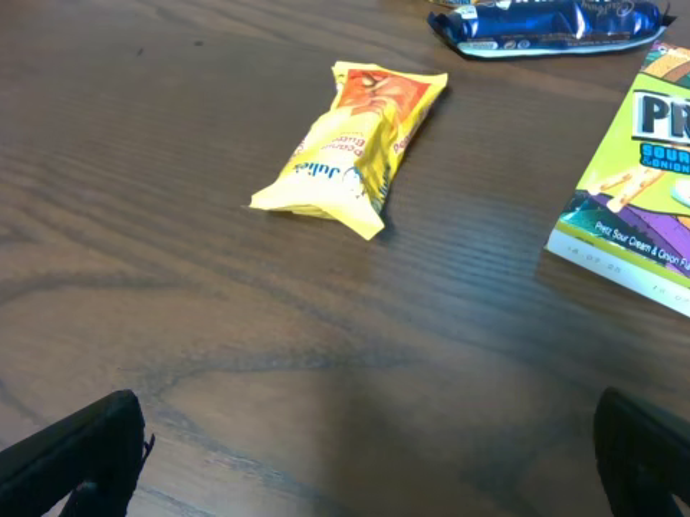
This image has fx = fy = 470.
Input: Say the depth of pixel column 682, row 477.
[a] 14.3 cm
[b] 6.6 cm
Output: [b] 6.6 cm
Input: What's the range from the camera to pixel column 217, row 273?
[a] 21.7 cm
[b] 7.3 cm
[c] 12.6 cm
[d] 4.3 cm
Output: [a] 21.7 cm
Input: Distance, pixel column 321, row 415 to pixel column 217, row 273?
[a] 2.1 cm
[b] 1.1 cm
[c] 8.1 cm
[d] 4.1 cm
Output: [c] 8.1 cm
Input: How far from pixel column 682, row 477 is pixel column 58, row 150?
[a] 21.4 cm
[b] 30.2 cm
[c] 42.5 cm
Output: [b] 30.2 cm
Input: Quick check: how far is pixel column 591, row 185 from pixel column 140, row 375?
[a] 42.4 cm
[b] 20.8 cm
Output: [b] 20.8 cm
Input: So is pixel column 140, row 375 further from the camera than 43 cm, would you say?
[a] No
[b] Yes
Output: [a] No
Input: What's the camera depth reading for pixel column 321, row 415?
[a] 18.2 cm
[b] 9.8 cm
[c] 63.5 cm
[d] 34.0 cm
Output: [a] 18.2 cm
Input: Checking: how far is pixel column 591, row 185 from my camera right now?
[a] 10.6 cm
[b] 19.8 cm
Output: [b] 19.8 cm
